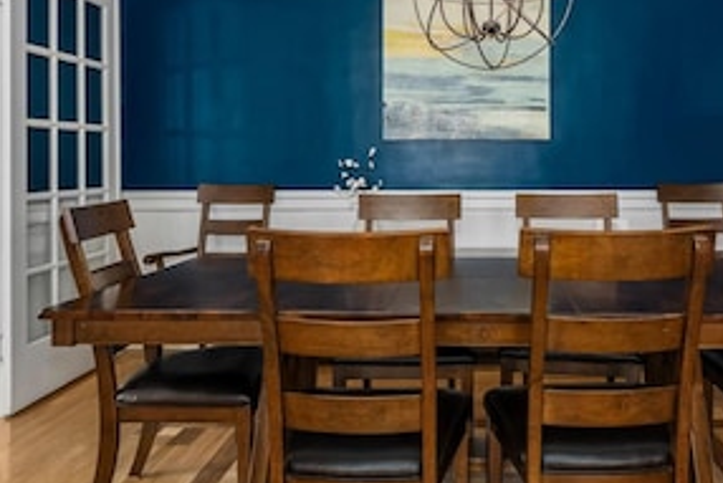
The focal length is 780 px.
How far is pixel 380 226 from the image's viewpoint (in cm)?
435

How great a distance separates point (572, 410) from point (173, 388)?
4.07 ft

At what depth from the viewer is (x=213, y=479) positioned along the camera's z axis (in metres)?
3.05

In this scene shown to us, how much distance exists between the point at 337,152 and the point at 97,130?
4.45 feet

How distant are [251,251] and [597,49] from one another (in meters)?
3.43

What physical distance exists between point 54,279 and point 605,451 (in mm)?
3172

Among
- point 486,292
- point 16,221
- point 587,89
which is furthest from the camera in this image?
point 587,89

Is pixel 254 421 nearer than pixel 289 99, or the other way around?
pixel 254 421

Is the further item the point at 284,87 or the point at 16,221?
the point at 284,87

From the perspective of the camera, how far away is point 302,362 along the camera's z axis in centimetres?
242

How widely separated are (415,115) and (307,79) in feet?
2.28

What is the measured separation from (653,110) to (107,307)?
3.48 meters

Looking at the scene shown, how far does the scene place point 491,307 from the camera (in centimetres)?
202

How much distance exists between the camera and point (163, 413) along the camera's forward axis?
2.48 meters

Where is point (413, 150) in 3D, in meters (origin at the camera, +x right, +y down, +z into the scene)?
(0.32, -0.56, 4.69)

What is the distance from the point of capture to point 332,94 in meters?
4.73

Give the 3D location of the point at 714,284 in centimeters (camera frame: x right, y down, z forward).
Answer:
(110, 13, 235)

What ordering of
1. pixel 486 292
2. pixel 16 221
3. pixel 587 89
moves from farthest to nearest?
1. pixel 587 89
2. pixel 16 221
3. pixel 486 292

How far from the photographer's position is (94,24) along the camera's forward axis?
4588mm

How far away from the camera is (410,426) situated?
6.03ft

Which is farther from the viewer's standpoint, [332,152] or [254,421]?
[332,152]

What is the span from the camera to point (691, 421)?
1.87 meters

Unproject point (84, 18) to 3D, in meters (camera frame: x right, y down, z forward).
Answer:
(-1.51, -1.24, 4.42)
